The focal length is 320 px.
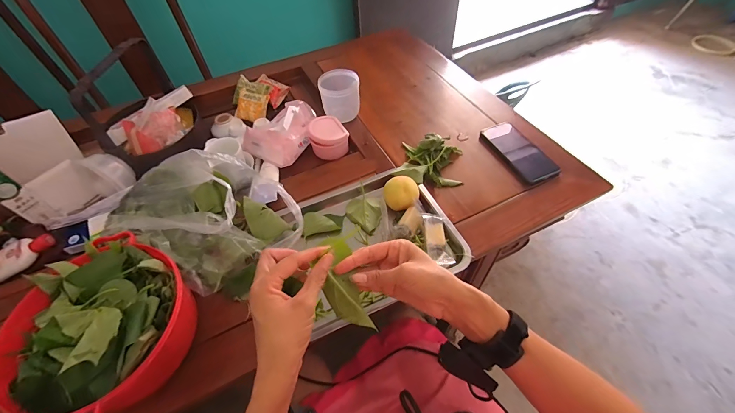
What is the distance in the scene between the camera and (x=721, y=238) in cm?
137.2

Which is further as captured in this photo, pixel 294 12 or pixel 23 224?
pixel 294 12

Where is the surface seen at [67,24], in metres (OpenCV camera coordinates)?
(-0.972, -0.589, 1.042)

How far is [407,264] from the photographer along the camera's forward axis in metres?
0.358

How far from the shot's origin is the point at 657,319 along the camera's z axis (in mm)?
1171

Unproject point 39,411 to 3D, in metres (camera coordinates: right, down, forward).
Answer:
(-0.363, 0.228, 0.356)

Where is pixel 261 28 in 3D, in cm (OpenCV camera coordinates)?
(-47.9, -80.7, 145.4)

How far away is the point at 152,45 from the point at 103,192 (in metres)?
0.782

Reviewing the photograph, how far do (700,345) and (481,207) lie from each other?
119.1cm

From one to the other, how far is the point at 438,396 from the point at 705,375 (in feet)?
3.717

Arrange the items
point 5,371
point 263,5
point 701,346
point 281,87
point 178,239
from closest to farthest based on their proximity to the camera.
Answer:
point 5,371, point 178,239, point 281,87, point 701,346, point 263,5

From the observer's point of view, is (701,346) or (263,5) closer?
(701,346)

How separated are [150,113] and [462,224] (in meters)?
0.682

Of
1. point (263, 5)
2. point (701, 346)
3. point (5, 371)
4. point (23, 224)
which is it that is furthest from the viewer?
point (263, 5)

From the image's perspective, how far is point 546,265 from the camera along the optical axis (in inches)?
50.83

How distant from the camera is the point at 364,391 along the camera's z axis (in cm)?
60.9

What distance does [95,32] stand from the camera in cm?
109.1

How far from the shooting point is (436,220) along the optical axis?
0.533 meters

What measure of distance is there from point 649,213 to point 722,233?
27.4 centimetres

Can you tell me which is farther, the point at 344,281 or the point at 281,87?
the point at 281,87

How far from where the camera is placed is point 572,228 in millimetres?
1368

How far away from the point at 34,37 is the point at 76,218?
884 millimetres

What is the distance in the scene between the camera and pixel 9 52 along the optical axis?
1057mm
